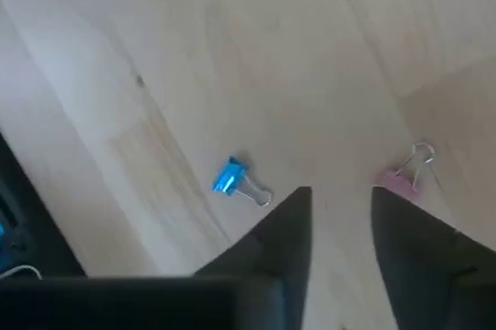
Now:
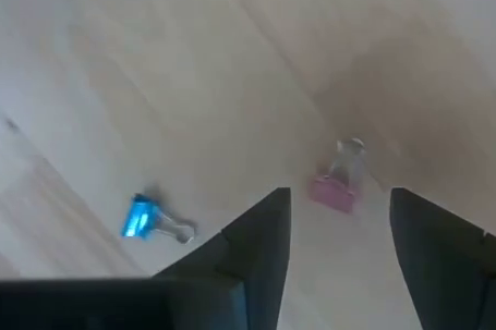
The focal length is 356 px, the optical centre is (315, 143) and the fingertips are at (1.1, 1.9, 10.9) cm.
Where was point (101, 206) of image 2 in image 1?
[198, 161]
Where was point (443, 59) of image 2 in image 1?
out of view
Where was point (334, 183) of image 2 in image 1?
[401, 180]
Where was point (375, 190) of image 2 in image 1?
[435, 191]
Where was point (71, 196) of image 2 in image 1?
[175, 148]
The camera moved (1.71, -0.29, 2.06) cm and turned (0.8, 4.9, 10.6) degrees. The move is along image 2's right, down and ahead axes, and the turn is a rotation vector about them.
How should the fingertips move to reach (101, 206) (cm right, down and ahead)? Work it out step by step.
In image 1: (198, 161)
Lens distortion: small
With the camera's turn undone = (198, 161) rotated by (-0.8, -4.9, -10.6) degrees = (169, 191)
Disparity in x = 169 - 101 = 68 px
Pixels from centre = 169 - 315 = -146 px
Depth = (focal length × move right - pixels from centre × move ahead) / disparity = (356 × 1.71 - (-146) × 2.06) / 68 = (608.76 - (-300.76)) / 68 = 909.52 / 68 = 13.4 cm
Right of the camera = (x - centre x) × depth / focal length = (101 - 315) × 13.4 / 356 = -8.1 cm
Down from the camera = (y - centre y) × depth / focal length = (206 - 143) × 13.4 / 356 = 2.4 cm
From the fingertips = (right, down, depth) - fingertips = (-8.1, 2.4, 13.4) - (1.1, 1.9, 10.9) = (-9.2, 0.5, 2.5) cm
Between the fingers? no
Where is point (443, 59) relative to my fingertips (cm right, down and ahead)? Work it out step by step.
In image 1: out of view, so can't triangulate
Estimated depth ≈ 10.4 cm
Right of the camera = (x - centre x) × depth / focal length = (443 - 315) × 10.4 / 356 = 3.7 cm
Down from the camera = (y - centre y) × depth / focal length = (59 - 143) × 10.4 / 356 = -2.5 cm
From the fingertips = (right, down, depth) - fingertips = (3.7, -2.5, 10.4) - (1.1, 1.9, 10.9) = (2.6, -4.4, -0.5) cm
Between the fingers? no
